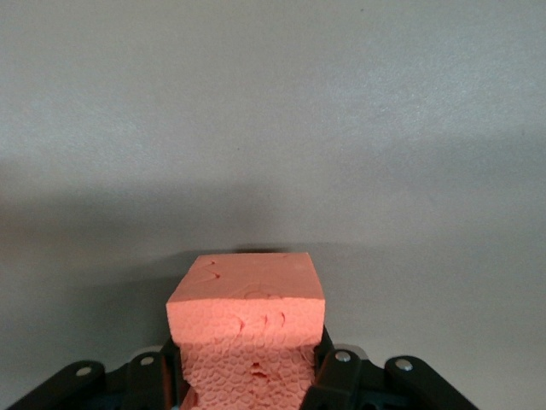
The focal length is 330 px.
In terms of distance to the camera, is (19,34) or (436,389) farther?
(19,34)

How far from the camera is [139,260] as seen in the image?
21.1 cm

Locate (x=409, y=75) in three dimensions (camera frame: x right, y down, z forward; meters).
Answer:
(0.077, -0.076, 0.190)

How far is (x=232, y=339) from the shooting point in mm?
118

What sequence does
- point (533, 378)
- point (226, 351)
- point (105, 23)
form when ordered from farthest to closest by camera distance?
point (533, 378), point (105, 23), point (226, 351)

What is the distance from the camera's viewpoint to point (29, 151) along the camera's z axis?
0.665 feet

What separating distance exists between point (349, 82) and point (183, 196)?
12.0cm

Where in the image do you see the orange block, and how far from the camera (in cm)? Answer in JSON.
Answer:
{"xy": [247, 312], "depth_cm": 11.7}

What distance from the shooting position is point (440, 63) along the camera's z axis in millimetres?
188

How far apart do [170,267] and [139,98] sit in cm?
10.6

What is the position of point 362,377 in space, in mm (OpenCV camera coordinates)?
(28, 55, 105)

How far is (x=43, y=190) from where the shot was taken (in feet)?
0.68

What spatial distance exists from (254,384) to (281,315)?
2.9cm

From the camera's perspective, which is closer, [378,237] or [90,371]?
[90,371]

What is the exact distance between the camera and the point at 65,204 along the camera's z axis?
0.21 metres

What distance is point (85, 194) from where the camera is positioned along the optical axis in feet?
0.68

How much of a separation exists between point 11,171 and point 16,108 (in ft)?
0.13

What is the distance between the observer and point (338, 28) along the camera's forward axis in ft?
0.61
